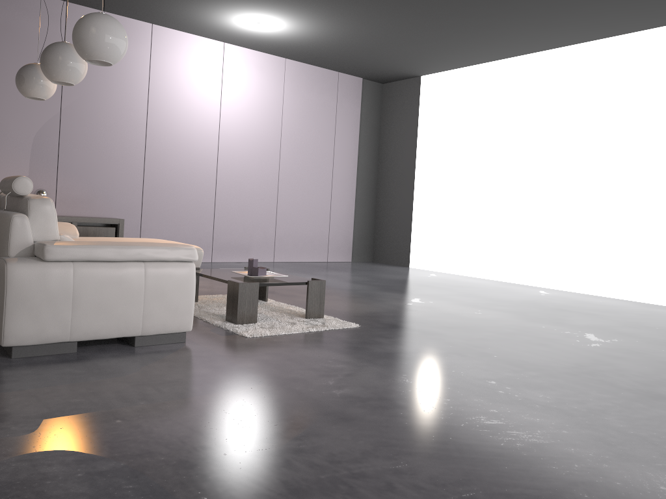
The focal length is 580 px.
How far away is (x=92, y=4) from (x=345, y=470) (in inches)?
256

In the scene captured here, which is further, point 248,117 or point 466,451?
point 248,117

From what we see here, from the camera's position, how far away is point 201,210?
25.3ft

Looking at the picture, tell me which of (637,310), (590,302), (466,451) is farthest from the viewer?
(590,302)

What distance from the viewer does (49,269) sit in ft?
8.86

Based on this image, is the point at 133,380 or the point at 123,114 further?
the point at 123,114

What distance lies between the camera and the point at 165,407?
213 centimetres

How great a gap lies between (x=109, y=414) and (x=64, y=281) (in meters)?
0.95

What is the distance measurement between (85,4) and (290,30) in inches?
93.7

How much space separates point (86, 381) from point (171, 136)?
5430 mm

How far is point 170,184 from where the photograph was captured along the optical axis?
744 centimetres

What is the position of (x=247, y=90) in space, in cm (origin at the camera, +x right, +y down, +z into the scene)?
(-120, -183, 808)

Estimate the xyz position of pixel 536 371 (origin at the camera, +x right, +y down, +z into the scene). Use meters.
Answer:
(1.06, 0.78, 2.99)

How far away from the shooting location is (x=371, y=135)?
957 cm

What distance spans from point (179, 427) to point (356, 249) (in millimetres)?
7591

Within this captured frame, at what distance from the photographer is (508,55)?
300 inches

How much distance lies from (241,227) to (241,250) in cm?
33

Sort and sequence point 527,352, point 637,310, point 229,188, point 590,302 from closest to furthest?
point 527,352 → point 637,310 → point 590,302 → point 229,188

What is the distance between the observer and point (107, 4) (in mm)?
6603

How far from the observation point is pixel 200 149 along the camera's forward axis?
25.2 ft

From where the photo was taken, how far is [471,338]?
12.3ft

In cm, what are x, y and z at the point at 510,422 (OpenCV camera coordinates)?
(68, 77, 220)

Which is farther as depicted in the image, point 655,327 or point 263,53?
point 263,53
